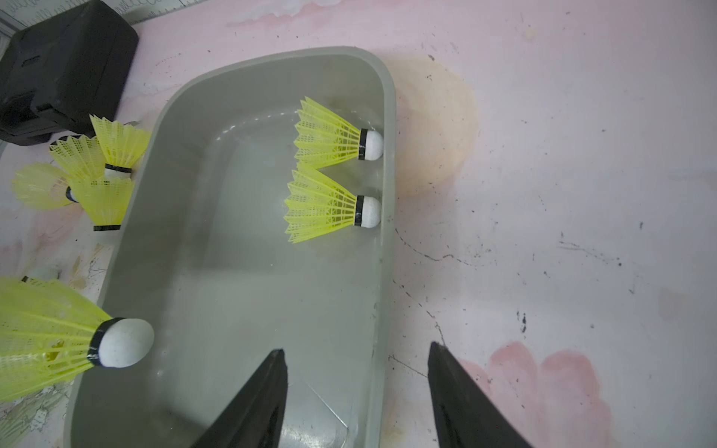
How far off is the shuttlecock at <329, 142> from the hand's fingertips? Roughly is fine. Spell it out.
One hundred seventy-one millimetres.
